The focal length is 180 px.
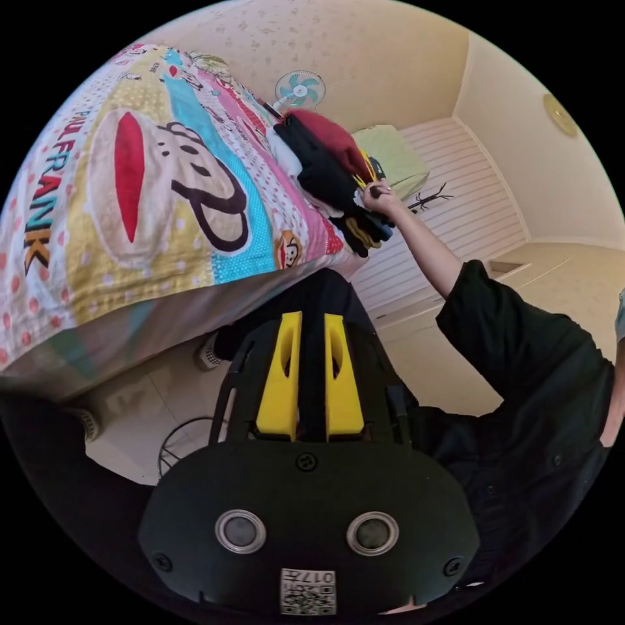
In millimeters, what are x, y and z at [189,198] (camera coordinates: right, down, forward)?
(-117, -112, 125)

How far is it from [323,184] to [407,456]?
0.563m

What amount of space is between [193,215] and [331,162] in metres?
0.419

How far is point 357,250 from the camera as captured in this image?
0.785 m

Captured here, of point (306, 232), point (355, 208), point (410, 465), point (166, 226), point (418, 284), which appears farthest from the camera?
point (418, 284)

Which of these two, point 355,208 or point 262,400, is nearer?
point 262,400

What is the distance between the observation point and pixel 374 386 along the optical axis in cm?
7.6

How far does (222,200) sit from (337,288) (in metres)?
0.325

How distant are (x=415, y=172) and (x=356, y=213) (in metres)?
2.133

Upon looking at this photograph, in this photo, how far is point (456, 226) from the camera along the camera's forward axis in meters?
2.022

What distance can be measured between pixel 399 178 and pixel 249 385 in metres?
2.674

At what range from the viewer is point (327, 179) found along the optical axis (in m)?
0.410

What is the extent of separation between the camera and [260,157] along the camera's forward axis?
0.878ft

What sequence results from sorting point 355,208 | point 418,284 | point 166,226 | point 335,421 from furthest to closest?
1. point 418,284
2. point 355,208
3. point 166,226
4. point 335,421

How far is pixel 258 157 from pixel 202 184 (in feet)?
0.698

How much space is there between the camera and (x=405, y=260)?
8.030ft

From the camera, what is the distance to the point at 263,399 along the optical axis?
0.230 ft

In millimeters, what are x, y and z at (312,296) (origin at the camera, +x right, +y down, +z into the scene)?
(-7, -50, 411)

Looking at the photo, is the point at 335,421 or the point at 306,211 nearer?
the point at 335,421

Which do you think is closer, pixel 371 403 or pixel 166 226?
pixel 371 403

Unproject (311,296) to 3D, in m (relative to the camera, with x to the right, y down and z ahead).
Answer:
(-0.009, -0.050, 0.411)

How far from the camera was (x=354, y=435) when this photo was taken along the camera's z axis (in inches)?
2.40

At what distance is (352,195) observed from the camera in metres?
0.498
